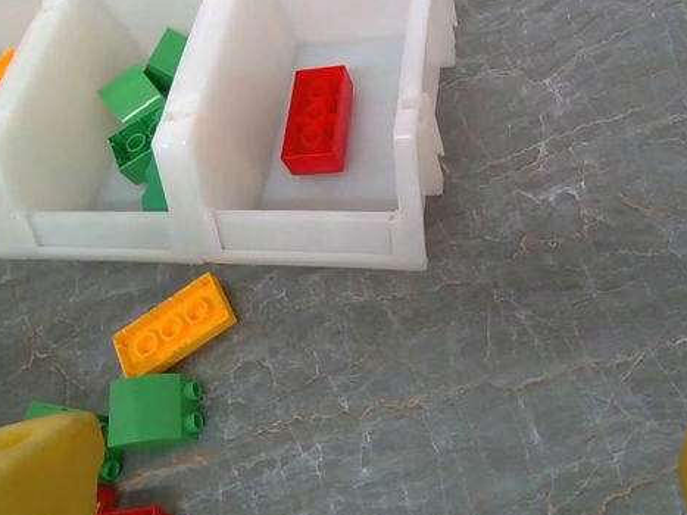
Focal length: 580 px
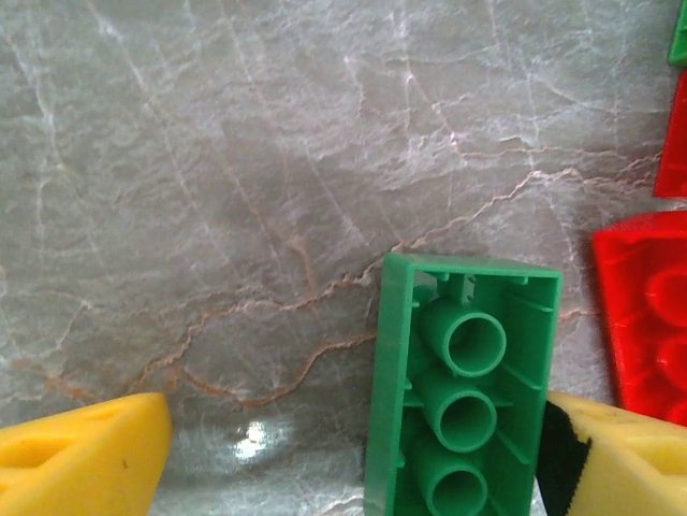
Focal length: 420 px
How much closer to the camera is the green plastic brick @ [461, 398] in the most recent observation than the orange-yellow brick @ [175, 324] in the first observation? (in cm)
21.8cm.
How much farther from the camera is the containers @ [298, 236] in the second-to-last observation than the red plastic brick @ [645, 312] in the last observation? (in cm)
18.1cm.
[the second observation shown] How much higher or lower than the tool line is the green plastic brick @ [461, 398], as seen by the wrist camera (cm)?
0.5cm up.
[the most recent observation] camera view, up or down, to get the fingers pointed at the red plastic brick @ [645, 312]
Up.
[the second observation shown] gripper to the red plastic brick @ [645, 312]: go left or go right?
Right.
